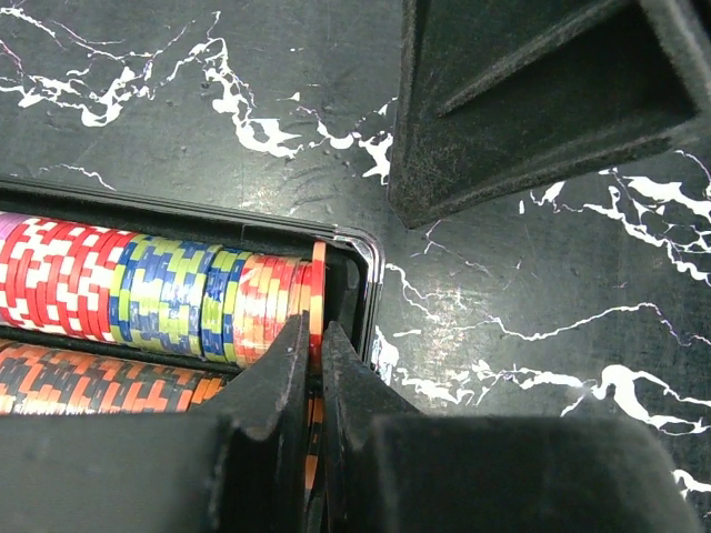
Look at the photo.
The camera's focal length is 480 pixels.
Seen from the camera, pixel 342,420 lies at a depth of 7.6 centimeters.
In the real scene, pixel 582,411 and pixel 678,159 are separated by 12.0 centimeters, point to point.
The depth at pixel 677,129 is 7.5 centimeters.
The distance from the camera to pixel 618,37 is 8.2 centimeters.
Of pixel 538,96 and pixel 582,411, the camera is closer to pixel 538,96.
The depth at pixel 483,322 is 20.5 centimeters.
